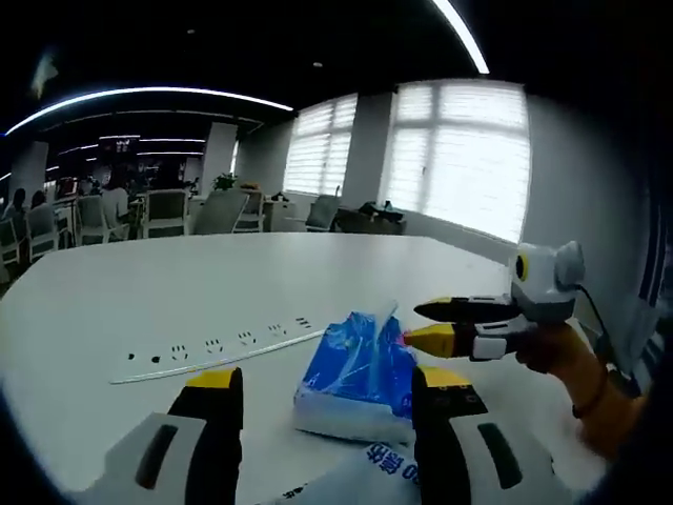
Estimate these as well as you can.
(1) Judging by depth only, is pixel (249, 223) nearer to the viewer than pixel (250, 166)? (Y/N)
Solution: Y
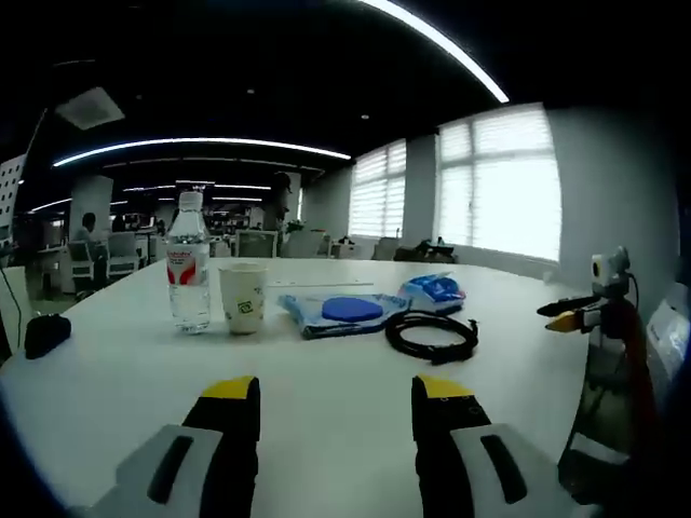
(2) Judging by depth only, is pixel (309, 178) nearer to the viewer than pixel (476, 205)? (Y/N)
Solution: N
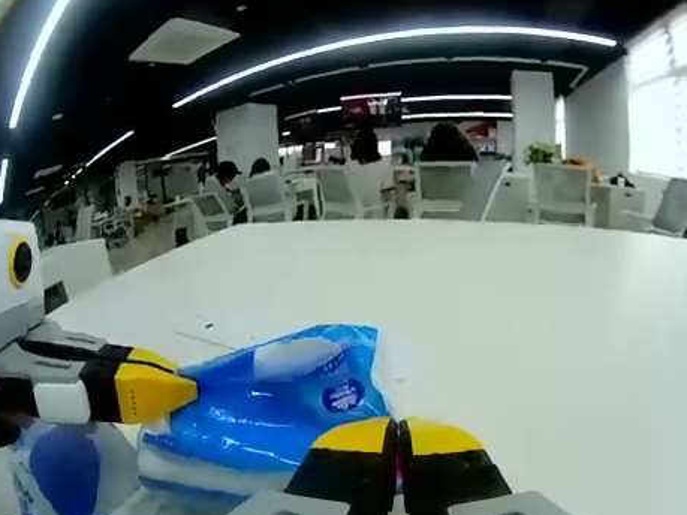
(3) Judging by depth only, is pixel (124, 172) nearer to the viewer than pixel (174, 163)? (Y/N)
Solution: Y
